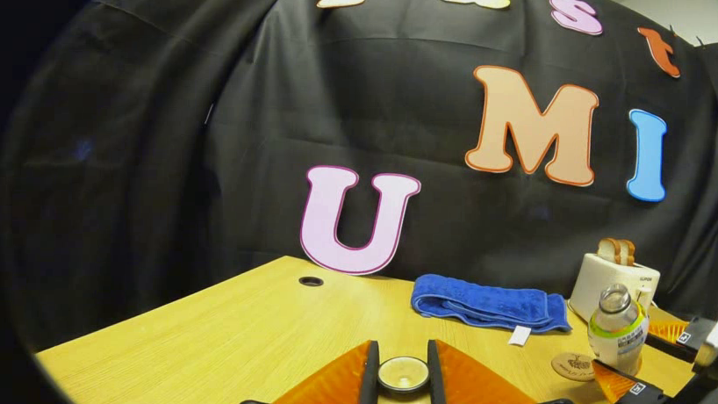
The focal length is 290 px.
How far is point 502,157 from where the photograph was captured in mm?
600

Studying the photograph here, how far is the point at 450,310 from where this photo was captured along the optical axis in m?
0.47

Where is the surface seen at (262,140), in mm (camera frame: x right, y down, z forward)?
(-293, -208, 796)

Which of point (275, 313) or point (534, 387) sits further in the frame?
point (275, 313)

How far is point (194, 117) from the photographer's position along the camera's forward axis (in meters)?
0.64

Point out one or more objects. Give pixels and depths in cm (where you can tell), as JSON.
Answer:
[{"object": "folded blue towel", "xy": [489, 305], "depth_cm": 47.3}, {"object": "water bottle", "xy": [618, 328]}, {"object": "white toaster", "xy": [615, 274], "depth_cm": 34.6}, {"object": "teacup lid", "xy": [404, 375]}, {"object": "round coaster", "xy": [571, 364], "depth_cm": 25.8}, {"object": "table", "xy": [195, 354], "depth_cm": 25.3}]

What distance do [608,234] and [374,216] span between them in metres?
0.64

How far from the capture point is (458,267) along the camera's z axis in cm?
66.1

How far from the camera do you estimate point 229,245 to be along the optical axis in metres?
0.76

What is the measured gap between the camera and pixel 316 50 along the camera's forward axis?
808 mm

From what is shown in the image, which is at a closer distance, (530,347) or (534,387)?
(534,387)

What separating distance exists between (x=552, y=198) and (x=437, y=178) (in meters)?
0.30

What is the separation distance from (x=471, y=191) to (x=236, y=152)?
651 mm

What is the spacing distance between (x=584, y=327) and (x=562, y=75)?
0.73m

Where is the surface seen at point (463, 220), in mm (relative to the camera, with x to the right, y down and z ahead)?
(254, 51, 652)

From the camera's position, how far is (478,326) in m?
0.43

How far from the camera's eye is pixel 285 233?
2.588 ft

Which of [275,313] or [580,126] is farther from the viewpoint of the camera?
[580,126]
